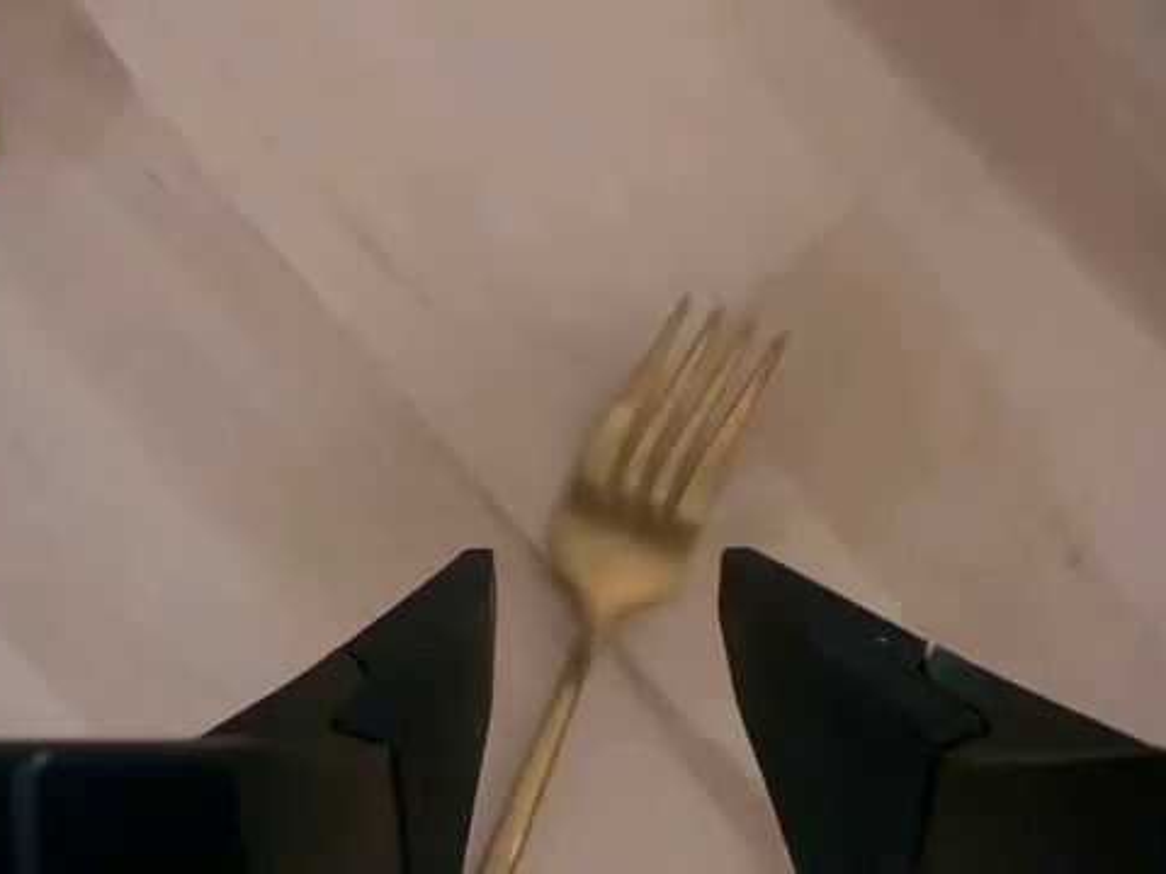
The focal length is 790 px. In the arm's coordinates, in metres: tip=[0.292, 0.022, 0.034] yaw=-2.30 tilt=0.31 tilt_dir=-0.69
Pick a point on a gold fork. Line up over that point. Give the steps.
Gold fork: at (642, 503)
Spot straight below the gripper: (602, 525)
Gap right in the picture ≈ 0.007 m
Gap up in the picture ≈ 0.004 m
Picture right, in the arm's axes = (cos(yaw), sin(yaw)) = (cos(-2.30), sin(-2.30)) = (-0.666, -0.746)
Picture up, in the arm's axes = (-sin(yaw), cos(yaw)) = (0.746, -0.666)
Move = gap right × picture right + gap up × picture up = 0.007 × (-0.666, -0.746) + 0.004 × (0.746, -0.666) = (-0.002, -0.008) m
Target = tip + move = (0.292, 0.022) + (-0.002, -0.008) = (0.290, 0.014) m
Distance to move = √((-0.002)² + (-0.008)²) = 0.008 m
Already lined up (within 0.02 m)? 0.008 < 0.02, so yes
